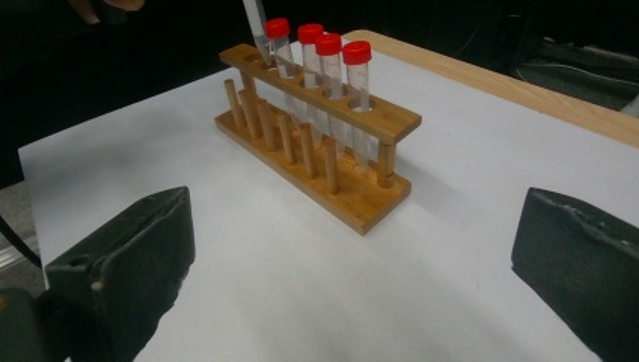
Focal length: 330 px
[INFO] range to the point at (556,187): 0.297 metres
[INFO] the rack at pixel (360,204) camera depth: 0.282 metres
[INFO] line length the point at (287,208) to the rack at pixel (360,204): 0.070 metres
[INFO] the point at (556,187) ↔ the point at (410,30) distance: 1.369 metres
